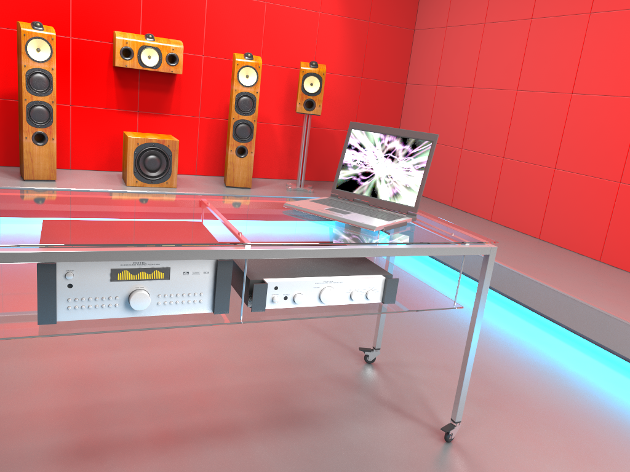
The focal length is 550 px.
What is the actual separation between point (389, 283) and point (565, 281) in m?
1.74

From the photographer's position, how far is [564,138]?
365 cm

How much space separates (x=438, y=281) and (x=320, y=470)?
205cm

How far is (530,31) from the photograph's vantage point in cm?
392

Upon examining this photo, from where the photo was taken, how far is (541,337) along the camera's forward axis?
2766 millimetres

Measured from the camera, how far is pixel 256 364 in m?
2.15

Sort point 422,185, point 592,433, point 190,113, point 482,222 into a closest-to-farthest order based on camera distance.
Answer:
point 422,185 → point 592,433 → point 482,222 → point 190,113

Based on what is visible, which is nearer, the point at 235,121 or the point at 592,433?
the point at 592,433

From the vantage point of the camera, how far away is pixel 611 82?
3.34 m

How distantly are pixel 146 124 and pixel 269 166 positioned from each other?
1.13 m

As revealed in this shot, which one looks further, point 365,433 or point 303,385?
point 303,385

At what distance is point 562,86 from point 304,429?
3.03m

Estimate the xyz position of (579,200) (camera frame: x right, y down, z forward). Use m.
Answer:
(1.72, -0.23, 3.55)

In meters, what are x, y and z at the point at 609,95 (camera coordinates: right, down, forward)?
(1.81, -0.86, 3.35)

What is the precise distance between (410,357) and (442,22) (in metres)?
3.53

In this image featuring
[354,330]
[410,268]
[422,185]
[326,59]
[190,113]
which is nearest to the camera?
[422,185]

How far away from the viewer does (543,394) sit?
218 cm

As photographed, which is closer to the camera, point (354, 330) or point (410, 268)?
point (354, 330)

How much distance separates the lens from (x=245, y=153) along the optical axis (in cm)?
434

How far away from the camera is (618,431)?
6.52 ft

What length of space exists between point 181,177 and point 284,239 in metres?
3.41

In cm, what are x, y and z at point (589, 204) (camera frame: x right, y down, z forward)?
(175, -20, 348)

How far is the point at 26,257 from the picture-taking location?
3.68ft
